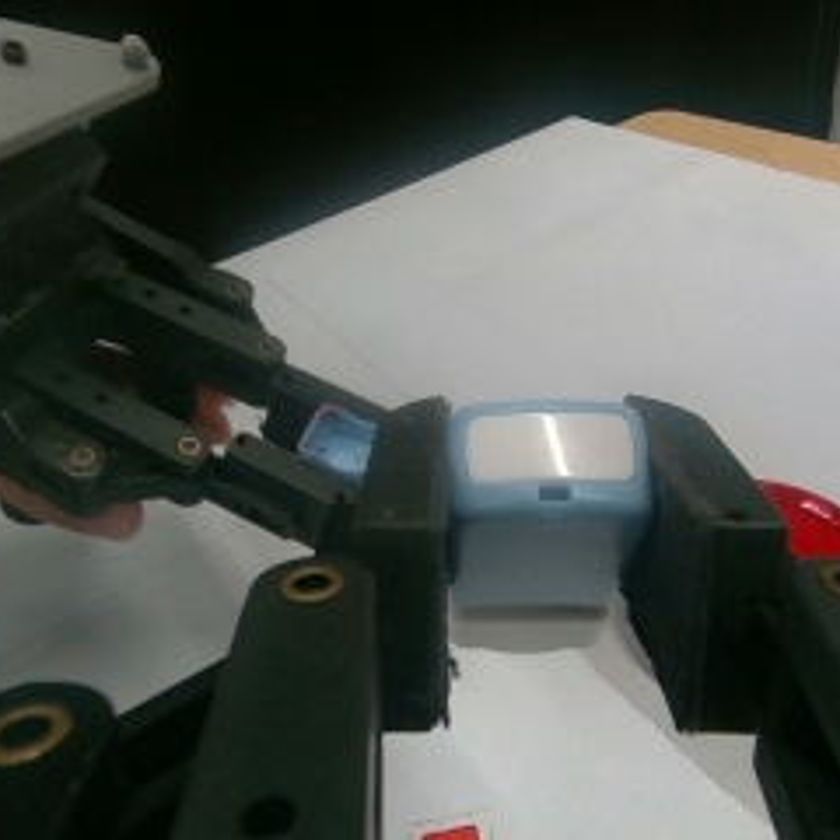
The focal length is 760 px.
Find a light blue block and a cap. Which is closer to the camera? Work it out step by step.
Light blue block: pixel (551, 526), depth ≈ 8.5 cm
Cap: pixel (334, 432), depth ≈ 18.4 cm
Comparison: 8.5 < 18.4
Answer: light blue block
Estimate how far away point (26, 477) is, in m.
0.168
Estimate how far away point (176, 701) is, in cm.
6.5
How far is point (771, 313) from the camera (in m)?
0.358
